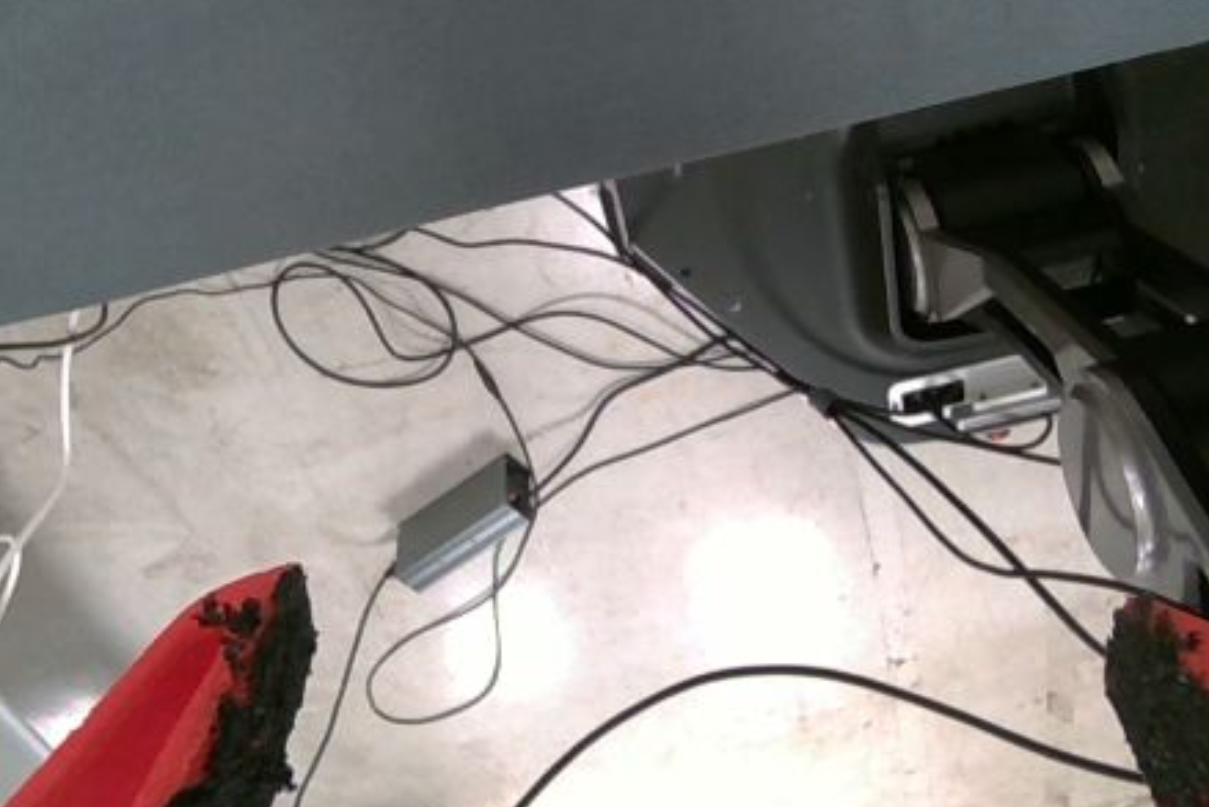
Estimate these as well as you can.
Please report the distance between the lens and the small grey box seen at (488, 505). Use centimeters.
152.0 cm
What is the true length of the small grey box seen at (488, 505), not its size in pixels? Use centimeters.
24.4 cm
